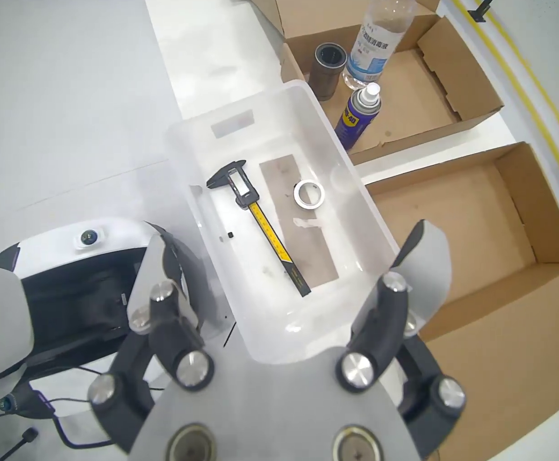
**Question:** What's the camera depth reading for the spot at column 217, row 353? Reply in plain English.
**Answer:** 6.3 centimetres or so.

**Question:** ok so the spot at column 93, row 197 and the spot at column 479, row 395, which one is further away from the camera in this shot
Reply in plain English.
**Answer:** The spot at column 93, row 197 is deeper.

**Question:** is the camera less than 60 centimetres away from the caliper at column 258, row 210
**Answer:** yes

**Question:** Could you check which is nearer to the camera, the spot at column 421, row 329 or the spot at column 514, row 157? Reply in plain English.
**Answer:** I'd say the spot at column 421, row 329.

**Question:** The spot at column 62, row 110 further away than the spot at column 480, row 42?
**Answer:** no

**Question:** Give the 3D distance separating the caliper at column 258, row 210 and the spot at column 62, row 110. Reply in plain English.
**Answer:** I get 157.4 centimetres.

